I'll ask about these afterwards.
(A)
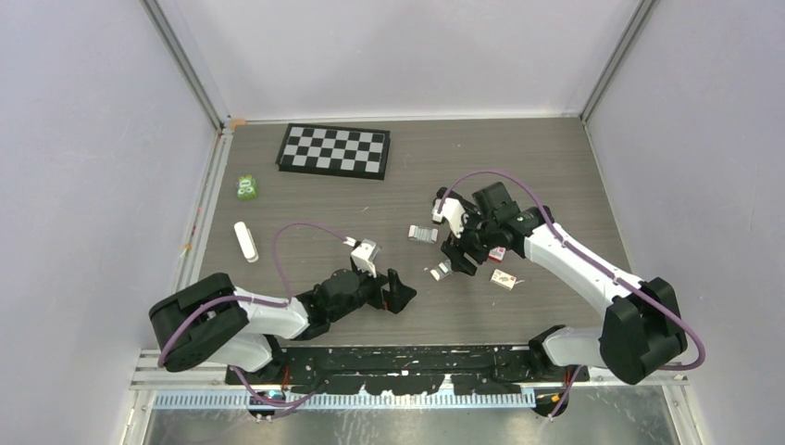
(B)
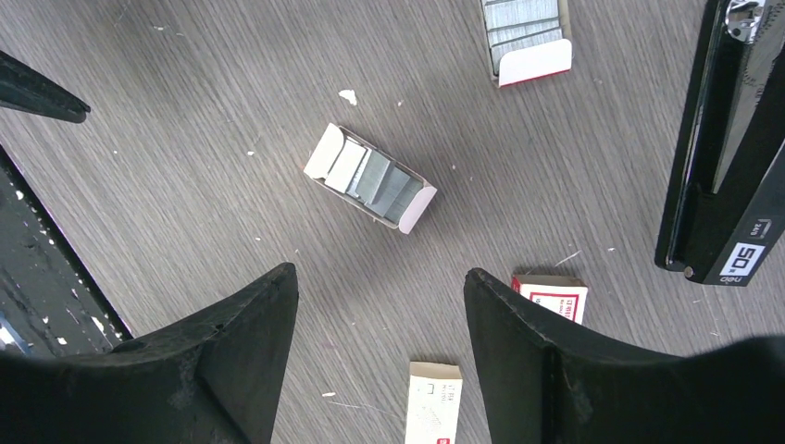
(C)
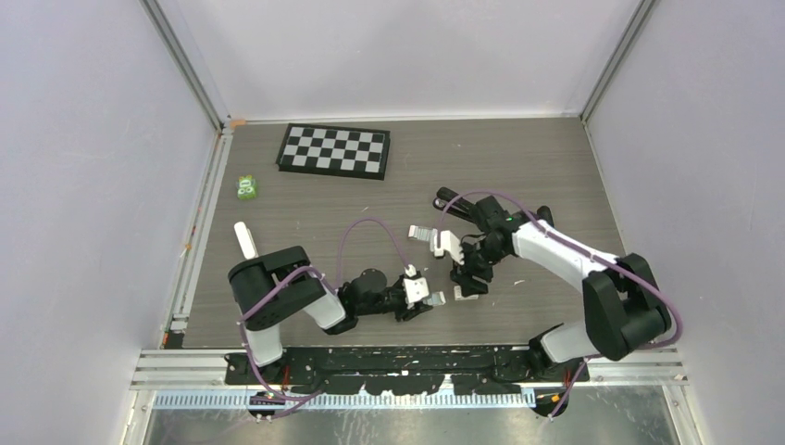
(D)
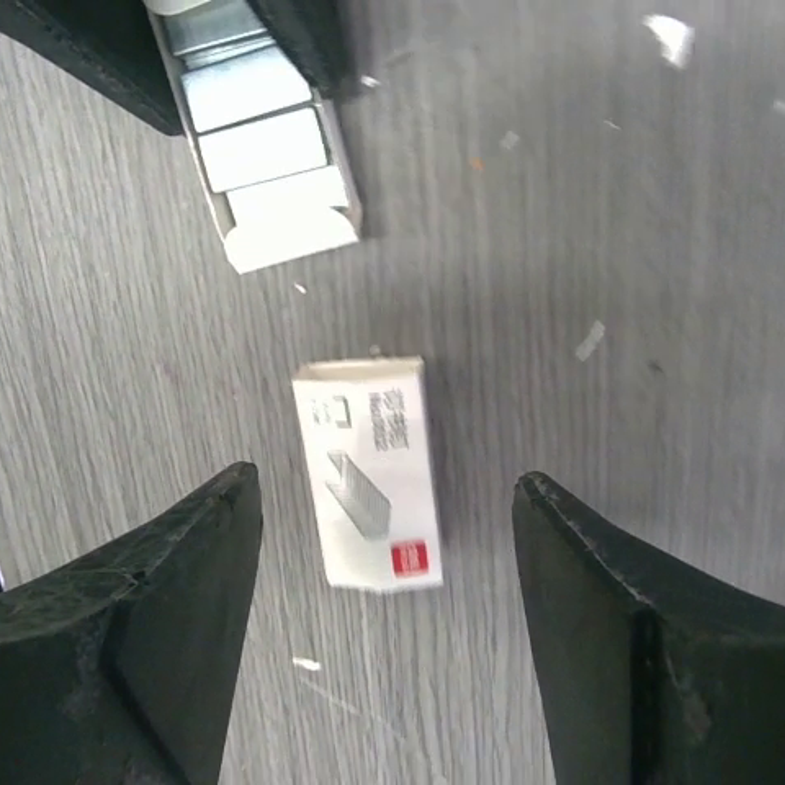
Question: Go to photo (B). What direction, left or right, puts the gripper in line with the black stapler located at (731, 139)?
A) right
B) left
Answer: A

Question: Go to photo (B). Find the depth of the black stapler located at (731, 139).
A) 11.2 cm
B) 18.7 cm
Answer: B

